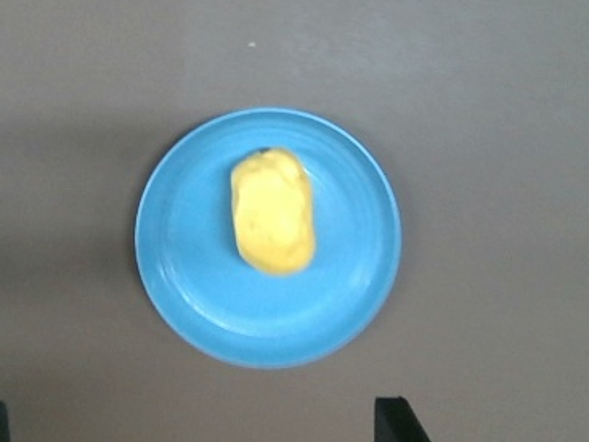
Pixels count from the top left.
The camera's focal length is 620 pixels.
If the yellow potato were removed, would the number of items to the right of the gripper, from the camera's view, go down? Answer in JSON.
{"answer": "yes"}

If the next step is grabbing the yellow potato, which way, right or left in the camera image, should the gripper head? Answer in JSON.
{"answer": "right"}

